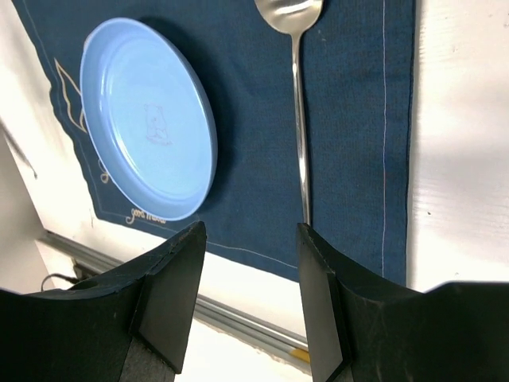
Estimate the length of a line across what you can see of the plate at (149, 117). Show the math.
True size ≈ 19.4 cm
Opposite edges: (102, 24), (195, 211)
Size in pixels = √((195 − 102)² + (211 − 24)²) = 209 px
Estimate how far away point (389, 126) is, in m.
0.199
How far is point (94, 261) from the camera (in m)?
0.593
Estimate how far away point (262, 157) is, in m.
0.266
